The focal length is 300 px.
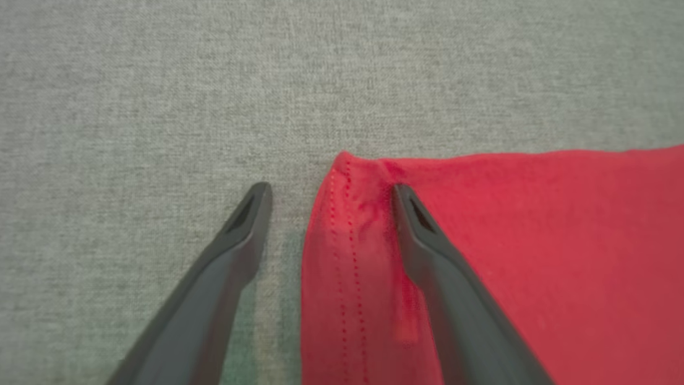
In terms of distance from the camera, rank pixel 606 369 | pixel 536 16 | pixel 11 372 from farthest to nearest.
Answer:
pixel 536 16
pixel 606 369
pixel 11 372

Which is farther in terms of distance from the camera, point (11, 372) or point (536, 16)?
point (536, 16)

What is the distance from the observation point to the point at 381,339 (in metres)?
0.09

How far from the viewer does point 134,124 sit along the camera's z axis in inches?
3.77

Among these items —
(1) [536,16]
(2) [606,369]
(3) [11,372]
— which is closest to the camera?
(3) [11,372]

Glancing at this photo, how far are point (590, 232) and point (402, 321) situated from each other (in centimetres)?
7.4

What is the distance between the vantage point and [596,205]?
11.0cm

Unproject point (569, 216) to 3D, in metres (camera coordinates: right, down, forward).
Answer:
(0.078, 0.008, 0.108)

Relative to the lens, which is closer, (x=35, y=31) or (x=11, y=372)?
(x=11, y=372)

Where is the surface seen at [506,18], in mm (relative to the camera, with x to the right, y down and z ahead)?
(69, -73, 125)

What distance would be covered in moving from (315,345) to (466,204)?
2.59 inches

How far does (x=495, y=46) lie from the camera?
12.0cm

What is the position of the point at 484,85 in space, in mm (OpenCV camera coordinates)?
(54, -41, 115)

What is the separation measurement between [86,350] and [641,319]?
0.17m

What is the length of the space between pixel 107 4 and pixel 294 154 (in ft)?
0.32

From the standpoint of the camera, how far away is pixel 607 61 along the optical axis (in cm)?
12.7

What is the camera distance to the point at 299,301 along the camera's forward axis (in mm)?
92

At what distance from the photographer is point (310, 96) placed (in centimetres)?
10.5

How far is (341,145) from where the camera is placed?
0.10 metres

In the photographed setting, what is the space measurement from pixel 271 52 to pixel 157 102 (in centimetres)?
4.4

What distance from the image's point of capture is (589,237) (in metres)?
0.11

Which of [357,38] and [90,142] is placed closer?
[90,142]

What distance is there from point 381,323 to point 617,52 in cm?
15.0
